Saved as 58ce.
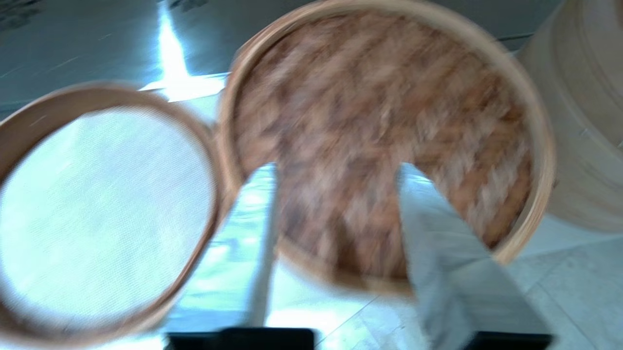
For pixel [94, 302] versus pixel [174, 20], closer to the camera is pixel [94, 302].
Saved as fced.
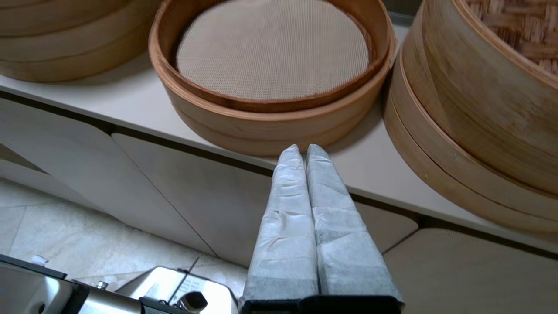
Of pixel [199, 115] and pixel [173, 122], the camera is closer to pixel [199, 115].
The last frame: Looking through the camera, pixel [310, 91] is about 32.1cm away.
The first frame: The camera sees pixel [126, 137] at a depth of 37.6cm.
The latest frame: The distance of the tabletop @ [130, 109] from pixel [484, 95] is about 36.8cm.
